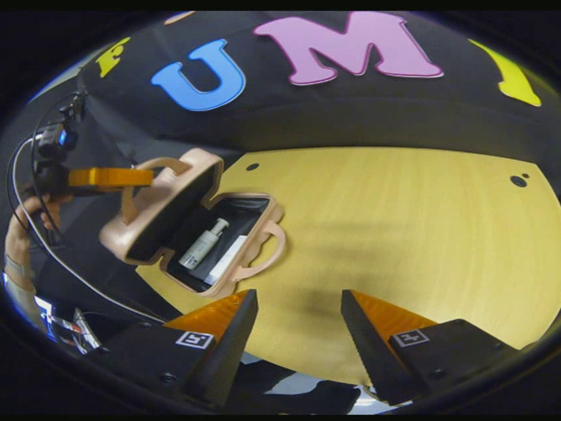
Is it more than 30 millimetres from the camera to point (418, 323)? Yes.
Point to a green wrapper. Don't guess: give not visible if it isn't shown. not visible
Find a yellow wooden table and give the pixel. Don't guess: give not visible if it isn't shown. (411, 239)
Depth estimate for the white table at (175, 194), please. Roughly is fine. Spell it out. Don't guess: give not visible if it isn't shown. not visible
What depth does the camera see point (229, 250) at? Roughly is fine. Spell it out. Four hundred sixty-nine millimetres.
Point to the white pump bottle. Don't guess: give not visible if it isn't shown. (204, 245)
